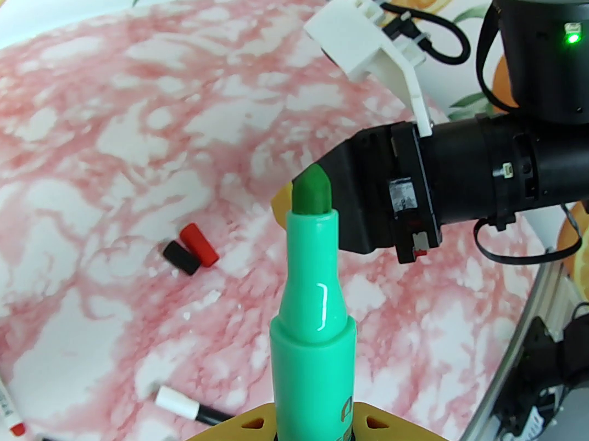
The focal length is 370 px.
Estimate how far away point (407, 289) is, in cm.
39.6
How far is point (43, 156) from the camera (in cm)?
26.8
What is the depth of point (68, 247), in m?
0.252
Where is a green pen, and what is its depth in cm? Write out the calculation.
Position in the image: (313, 332)
Edge pixels: (270, 339), (355, 339)
Span in pixels = 355 - 270 = 85 px
Real span ≈ 1.3 cm
Distance = focal length * real span / span in pixels = 370 * 1.3 / 85 = 5.7 cm
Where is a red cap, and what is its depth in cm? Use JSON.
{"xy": [193, 238], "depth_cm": 29.7}
